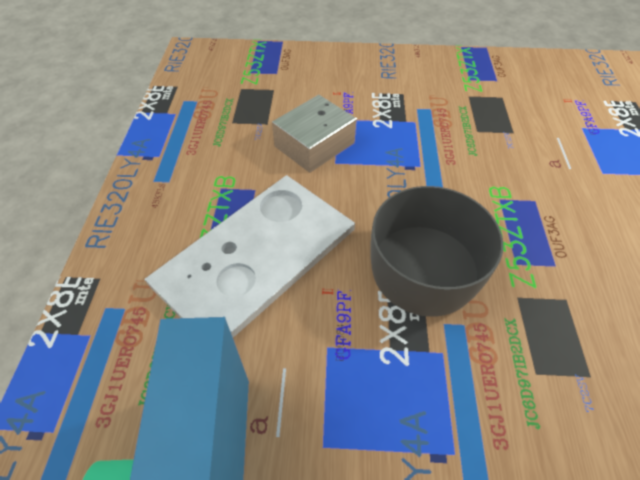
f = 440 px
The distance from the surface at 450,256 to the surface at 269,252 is 177 millimetres.
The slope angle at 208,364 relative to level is 0°.
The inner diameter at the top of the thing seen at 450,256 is 108 millimetres.
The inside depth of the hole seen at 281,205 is 9 millimetres.
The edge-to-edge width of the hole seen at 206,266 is 9 millimetres.
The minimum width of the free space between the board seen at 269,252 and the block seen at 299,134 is 28 millimetres.
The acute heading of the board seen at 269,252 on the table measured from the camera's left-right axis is 47°.
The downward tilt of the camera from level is 53°.
